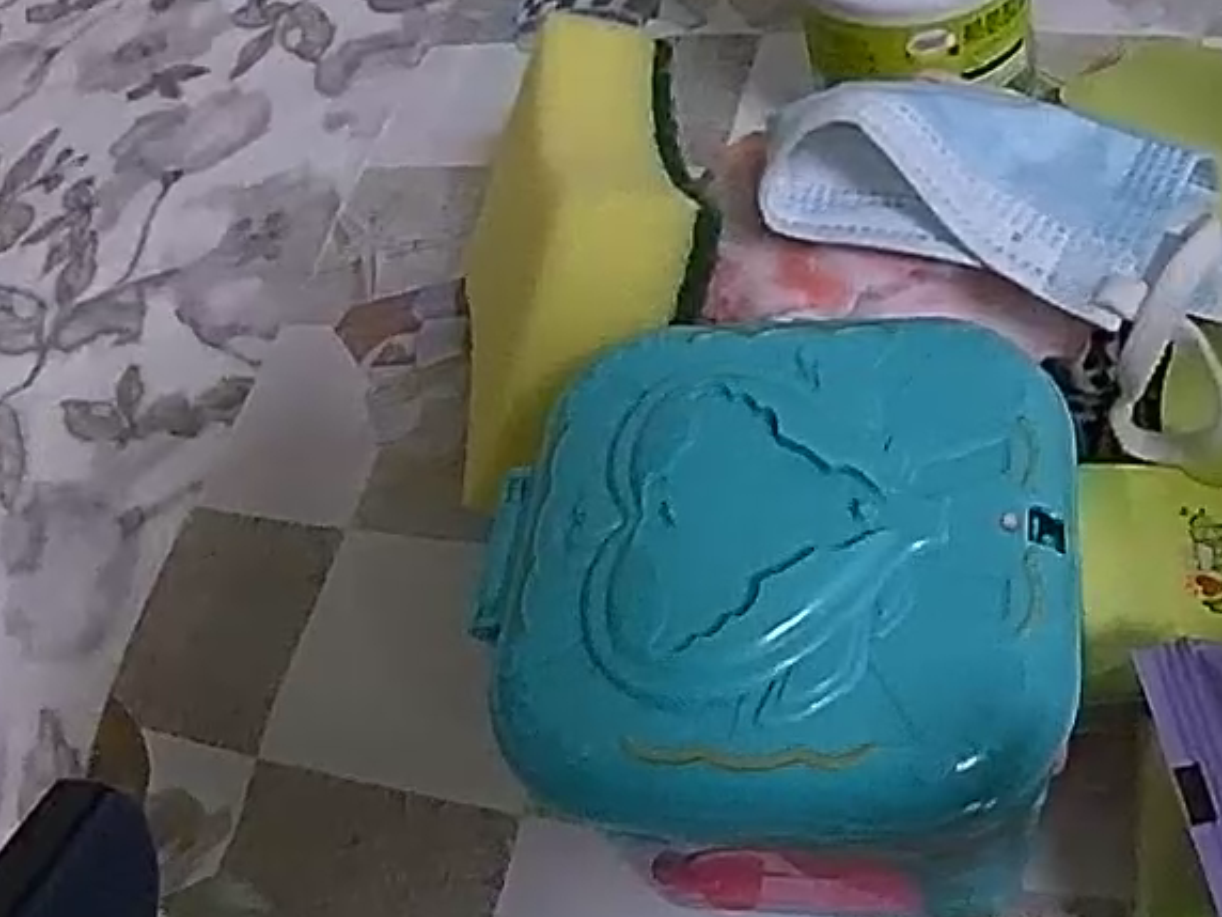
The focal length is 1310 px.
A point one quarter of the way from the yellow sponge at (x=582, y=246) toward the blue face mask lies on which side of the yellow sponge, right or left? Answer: Right
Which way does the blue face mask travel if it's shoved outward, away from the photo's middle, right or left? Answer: Right
